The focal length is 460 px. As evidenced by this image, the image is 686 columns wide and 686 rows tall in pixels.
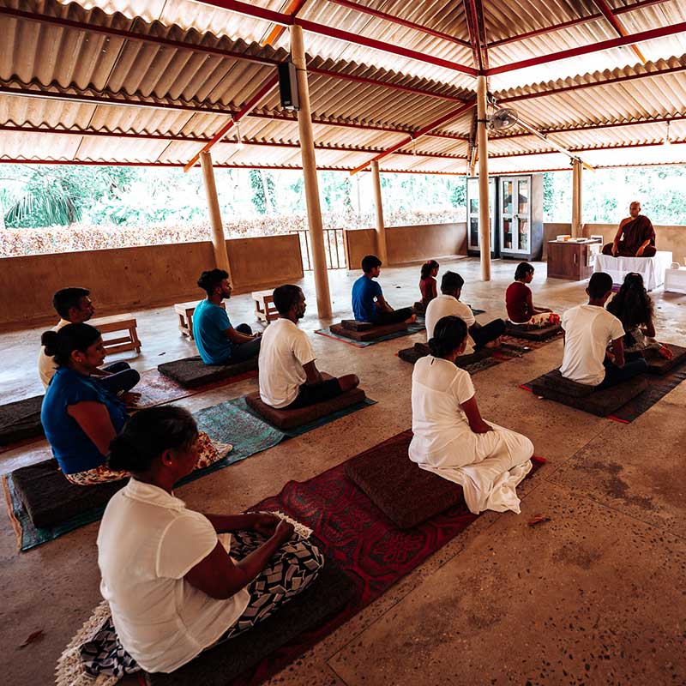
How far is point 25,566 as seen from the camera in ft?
8.77

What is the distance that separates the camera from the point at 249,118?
33.4 ft

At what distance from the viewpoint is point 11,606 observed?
93.9 inches

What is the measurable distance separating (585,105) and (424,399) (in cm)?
1167

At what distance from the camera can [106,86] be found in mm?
7832

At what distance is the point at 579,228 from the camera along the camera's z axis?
14.4 m

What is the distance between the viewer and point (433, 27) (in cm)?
899

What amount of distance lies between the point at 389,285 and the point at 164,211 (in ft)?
52.7

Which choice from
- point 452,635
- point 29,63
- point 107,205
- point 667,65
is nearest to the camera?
point 452,635

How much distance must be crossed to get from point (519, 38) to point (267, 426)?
9062 millimetres

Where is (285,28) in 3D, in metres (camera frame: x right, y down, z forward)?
(-0.92, -5.00, 7.40)

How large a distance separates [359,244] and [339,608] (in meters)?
14.1

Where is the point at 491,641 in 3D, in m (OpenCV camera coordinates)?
(0.63, 1.27, 1.97)

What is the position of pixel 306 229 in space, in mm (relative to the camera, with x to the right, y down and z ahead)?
(-1417, -4418, 18078)

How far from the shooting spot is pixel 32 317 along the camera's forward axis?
9922 millimetres

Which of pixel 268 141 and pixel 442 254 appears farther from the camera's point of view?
pixel 442 254

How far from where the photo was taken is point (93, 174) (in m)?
21.1

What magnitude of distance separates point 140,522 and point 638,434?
359 cm

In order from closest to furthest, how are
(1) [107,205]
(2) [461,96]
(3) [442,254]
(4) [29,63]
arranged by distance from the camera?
1. (4) [29,63]
2. (2) [461,96]
3. (3) [442,254]
4. (1) [107,205]

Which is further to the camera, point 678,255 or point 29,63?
point 678,255

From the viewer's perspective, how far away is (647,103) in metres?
10.5

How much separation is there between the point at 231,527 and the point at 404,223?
60.9ft
